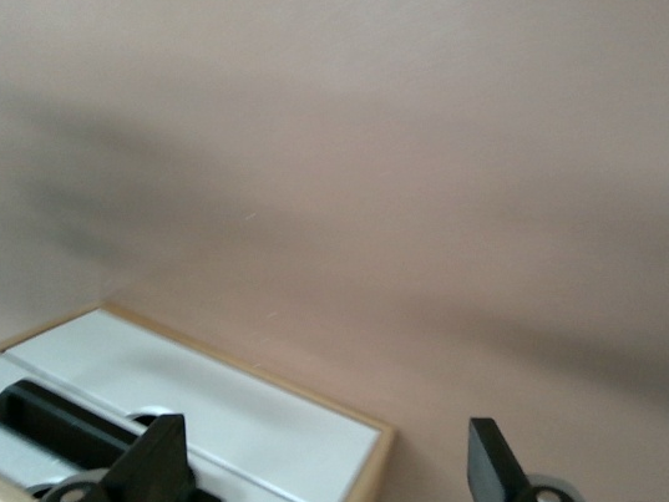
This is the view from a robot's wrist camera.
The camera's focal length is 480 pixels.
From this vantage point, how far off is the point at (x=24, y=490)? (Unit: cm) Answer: 31.5 centimeters
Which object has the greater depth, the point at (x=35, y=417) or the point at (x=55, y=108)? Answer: the point at (x=55, y=108)
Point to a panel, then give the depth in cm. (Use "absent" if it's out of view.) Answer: (x=229, y=414), 39.8 centimeters
